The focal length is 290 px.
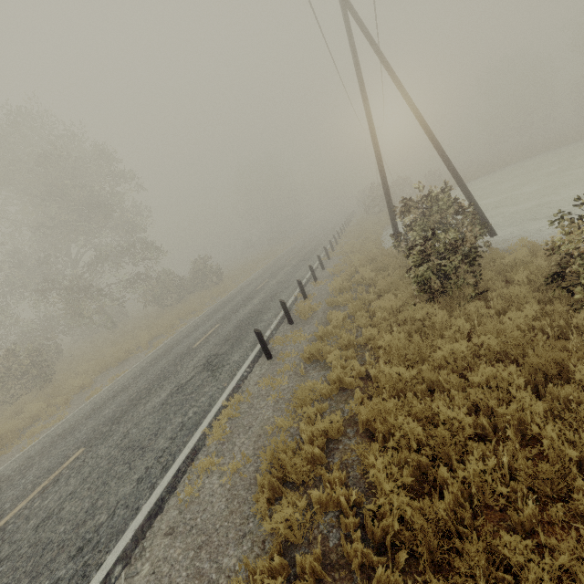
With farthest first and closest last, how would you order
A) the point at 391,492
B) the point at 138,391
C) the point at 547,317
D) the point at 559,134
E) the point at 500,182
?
the point at 559,134 → the point at 500,182 → the point at 138,391 → the point at 547,317 → the point at 391,492

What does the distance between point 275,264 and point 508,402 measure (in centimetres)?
2387

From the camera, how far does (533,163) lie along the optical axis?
95.2 ft

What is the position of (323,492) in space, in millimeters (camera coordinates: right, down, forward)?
(452, 2875, 4191)

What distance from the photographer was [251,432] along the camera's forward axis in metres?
6.06

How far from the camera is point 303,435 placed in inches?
193

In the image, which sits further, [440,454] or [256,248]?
[256,248]

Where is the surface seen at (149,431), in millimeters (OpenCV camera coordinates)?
(-3521, 3431, 7199)

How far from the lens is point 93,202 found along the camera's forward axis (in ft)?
71.8

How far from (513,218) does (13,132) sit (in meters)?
31.9

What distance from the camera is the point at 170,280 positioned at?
27875mm

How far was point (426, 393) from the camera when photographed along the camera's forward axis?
5344 mm

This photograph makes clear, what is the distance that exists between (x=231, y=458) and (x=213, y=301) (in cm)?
1775

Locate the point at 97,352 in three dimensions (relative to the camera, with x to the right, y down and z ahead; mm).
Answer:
(-13114, 4085, 19656)

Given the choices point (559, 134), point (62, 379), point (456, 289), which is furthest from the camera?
point (559, 134)

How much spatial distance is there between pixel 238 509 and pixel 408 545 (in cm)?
255

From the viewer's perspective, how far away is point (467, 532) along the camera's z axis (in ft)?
10.4

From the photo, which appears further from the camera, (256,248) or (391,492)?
(256,248)

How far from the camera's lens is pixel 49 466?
7.36 m

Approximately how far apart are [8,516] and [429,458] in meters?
8.36

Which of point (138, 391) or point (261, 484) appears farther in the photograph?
point (138, 391)

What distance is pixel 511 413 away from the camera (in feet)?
13.1
